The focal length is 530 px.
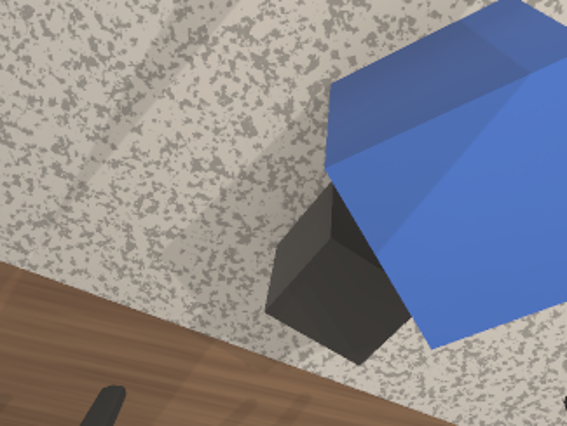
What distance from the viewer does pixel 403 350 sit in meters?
0.24

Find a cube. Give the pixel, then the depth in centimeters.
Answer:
(489, 171), 12.0 centimeters

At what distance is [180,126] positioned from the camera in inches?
7.57

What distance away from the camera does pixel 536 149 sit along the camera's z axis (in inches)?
4.56

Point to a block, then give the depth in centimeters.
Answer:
(334, 283), 17.4 centimeters

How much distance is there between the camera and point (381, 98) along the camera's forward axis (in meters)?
0.14

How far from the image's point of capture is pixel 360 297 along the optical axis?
176mm

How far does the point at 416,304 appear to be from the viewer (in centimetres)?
14.3
